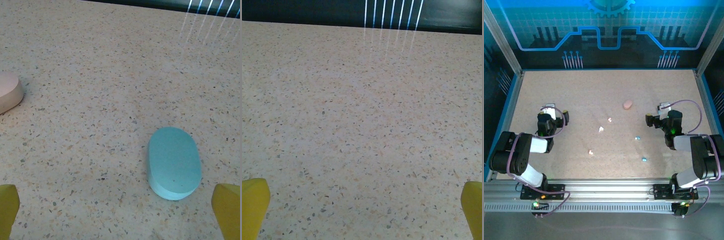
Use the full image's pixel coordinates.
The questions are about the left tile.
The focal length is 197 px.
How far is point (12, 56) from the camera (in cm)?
26.9
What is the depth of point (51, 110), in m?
0.21
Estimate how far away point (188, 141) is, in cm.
16.4
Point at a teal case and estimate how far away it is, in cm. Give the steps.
Location: (174, 162)
Endpoints: (174, 127), (174, 200)
Size in pixels = 200 - 127 = 73 px
Real size ~ 6.0 cm
Distance = focal length * real size / size in pixels = 197 * 6.0 / 73 = 16.2 cm
